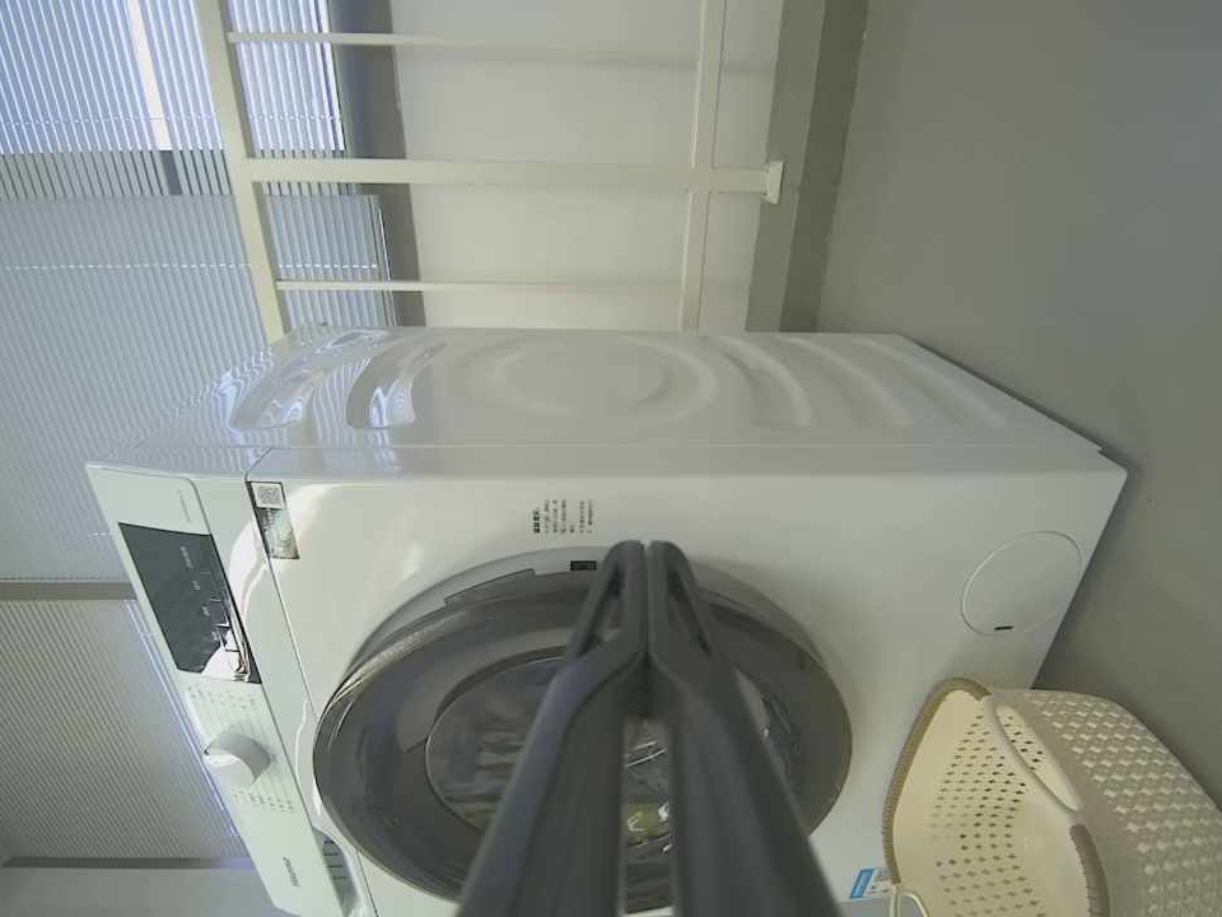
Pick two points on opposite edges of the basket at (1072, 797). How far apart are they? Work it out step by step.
Physical size ≈ 26.4 cm
Edge pixels: (889, 797), (1208, 797)
Size in the image = 1208 - 889 = 319 px
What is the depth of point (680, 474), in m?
0.445
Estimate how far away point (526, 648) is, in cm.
47.9
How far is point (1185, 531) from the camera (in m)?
0.453
